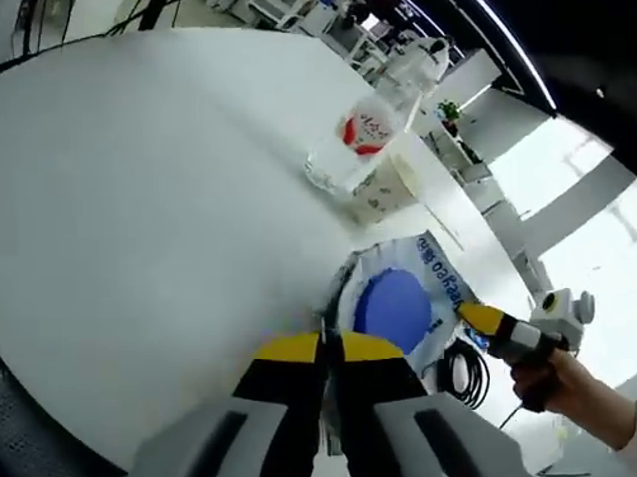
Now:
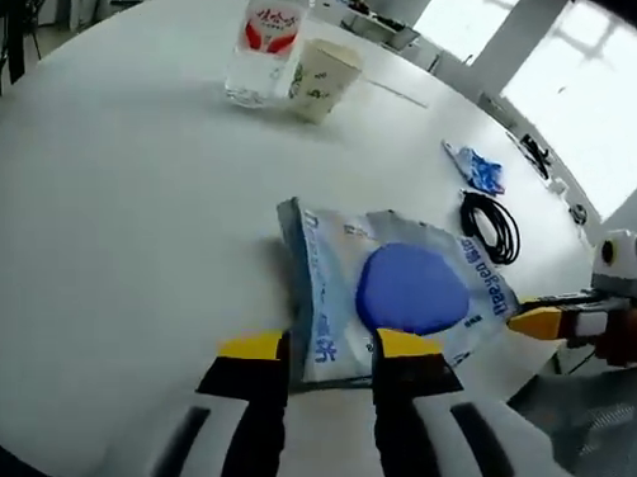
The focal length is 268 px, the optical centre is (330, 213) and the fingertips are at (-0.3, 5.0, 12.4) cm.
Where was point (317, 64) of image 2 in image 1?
[387, 178]
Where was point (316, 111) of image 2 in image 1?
[367, 217]
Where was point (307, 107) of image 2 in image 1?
[362, 209]
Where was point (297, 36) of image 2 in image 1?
[383, 149]
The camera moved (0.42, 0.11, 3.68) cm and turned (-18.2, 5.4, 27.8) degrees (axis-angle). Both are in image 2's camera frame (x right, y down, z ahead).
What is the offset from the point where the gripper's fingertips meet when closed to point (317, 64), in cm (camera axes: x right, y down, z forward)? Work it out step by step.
Same point in image 1: (387, 178)
Lens distortion: too large to triangulate
Depth ≈ 22.8 cm
Right of the camera ≈ -1.2 cm
Down from the camera ≈ -14.4 cm
Offset = (right, down, depth) − fingertips = (-1.2, -14.4, 22.8) − (-0.3, 5.0, 12.4) = (-0.9, -19.4, 10.4) cm
Would closing now pinch that exact spot? no
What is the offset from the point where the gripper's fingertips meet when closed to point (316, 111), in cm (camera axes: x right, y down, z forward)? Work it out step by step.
Same point in image 1: (367, 217)
Lens distortion: small
Without the rotation = (367, 217) rotated by (18.2, -5.4, -27.8) degrees = (320, 120)
Shift in y = 120 − 111 = 9 px, too small to triangulate
Depth ≈ 26.6 cm
Right of the camera ≈ -1.4 cm
Down from the camera ≈ -10.8 cm
Offset = (right, down, depth) − fingertips = (-1.4, -10.8, 26.6) − (-0.3, 5.0, 12.4) = (-1.1, -15.8, 14.2) cm
Would closing now pinch that exact spot? no
